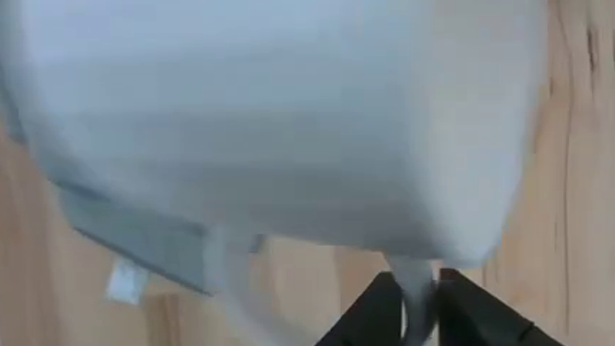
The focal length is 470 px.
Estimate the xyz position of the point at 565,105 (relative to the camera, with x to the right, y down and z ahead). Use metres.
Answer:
(0.199, -0.053, 0.341)

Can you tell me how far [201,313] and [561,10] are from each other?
1.129 feet

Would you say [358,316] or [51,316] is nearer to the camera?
[358,316]

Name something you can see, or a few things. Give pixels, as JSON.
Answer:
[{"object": "small white mug", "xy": [265, 106]}]

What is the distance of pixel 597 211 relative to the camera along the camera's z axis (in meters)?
0.344

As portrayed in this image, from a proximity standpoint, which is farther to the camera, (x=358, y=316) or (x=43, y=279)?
(x=43, y=279)

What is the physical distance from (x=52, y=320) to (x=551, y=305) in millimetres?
362

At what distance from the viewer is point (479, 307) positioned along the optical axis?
0.078 meters

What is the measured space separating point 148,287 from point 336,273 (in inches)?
5.04

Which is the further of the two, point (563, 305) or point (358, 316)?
point (563, 305)

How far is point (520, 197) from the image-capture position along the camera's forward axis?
340 millimetres

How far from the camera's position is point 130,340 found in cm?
32.4

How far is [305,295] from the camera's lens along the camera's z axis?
33.0cm

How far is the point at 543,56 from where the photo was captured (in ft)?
1.110

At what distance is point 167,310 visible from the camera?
1.066 ft

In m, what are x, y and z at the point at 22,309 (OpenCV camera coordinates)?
(-0.184, 0.089, 0.319)

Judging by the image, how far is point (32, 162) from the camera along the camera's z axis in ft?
1.034
